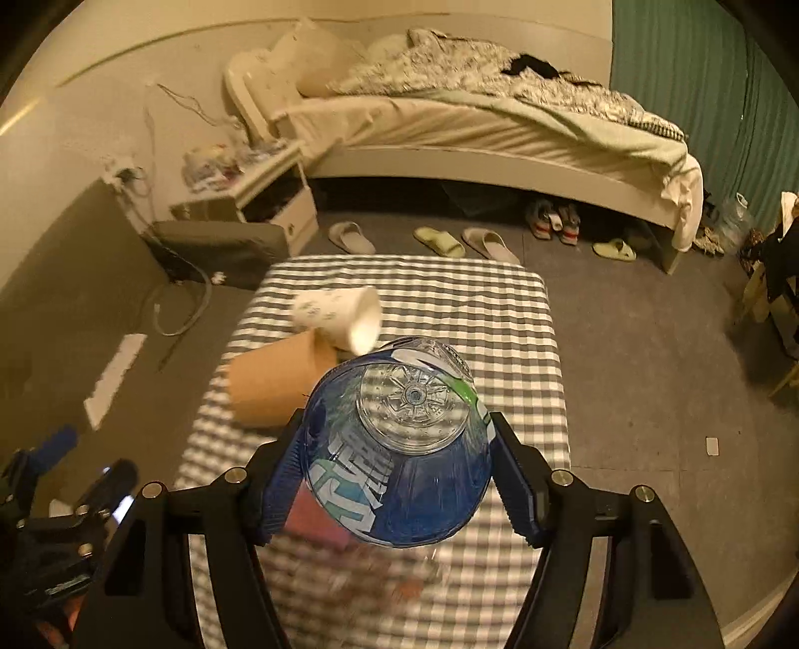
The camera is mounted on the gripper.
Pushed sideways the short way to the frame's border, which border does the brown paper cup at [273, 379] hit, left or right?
left

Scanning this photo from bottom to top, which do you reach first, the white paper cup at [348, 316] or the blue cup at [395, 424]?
the blue cup

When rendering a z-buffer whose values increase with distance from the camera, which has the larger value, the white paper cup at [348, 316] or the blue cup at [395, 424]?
the white paper cup

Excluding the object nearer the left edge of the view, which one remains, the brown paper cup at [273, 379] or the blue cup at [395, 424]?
the blue cup

